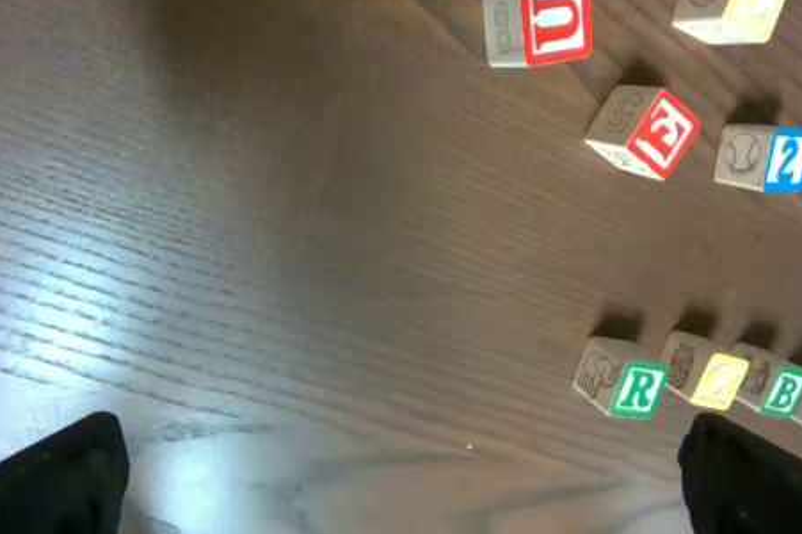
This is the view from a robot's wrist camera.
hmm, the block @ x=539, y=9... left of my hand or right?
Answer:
right
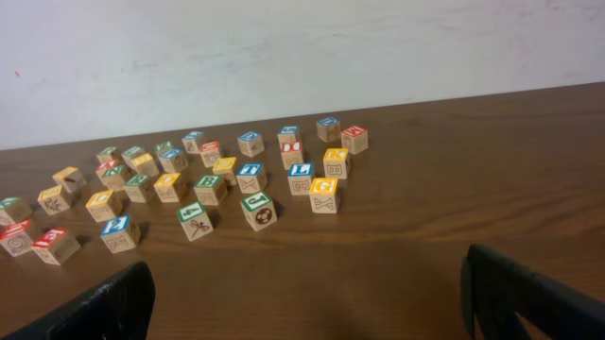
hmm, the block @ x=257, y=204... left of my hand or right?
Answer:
left
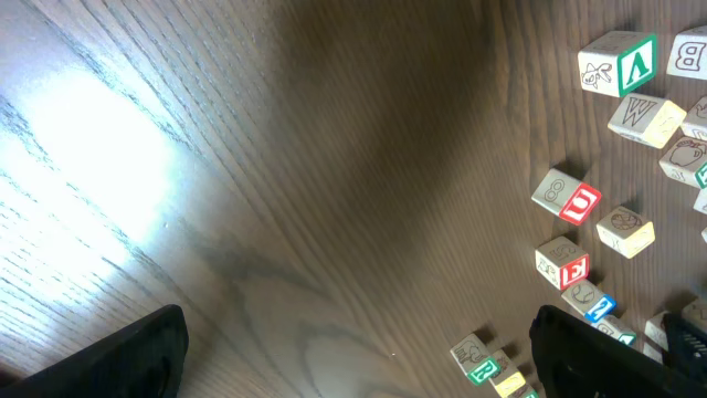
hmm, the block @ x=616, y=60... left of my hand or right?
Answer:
right
